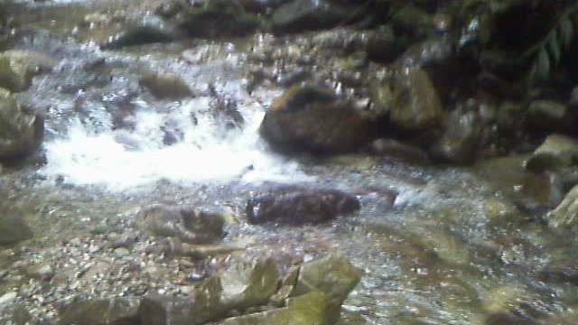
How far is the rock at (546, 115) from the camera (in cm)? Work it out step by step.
Edge pixels: (526, 114), (566, 114)
Actual size ~ 32.5 cm
Size in pixels = 566 - 526 = 40 px
Focal length ~ 750 px
Distance = focal length * actual size / size in pixels = 750 * 32.5 / 40 = 609.4 cm
